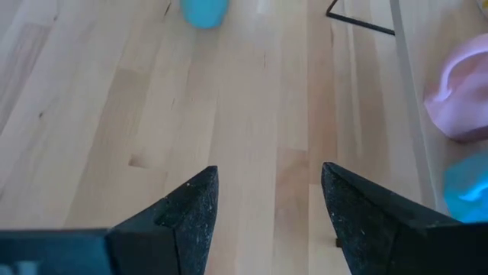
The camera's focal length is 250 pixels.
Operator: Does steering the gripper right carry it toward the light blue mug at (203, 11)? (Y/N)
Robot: N
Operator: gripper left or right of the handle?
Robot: Left
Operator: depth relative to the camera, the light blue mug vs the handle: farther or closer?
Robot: Farther
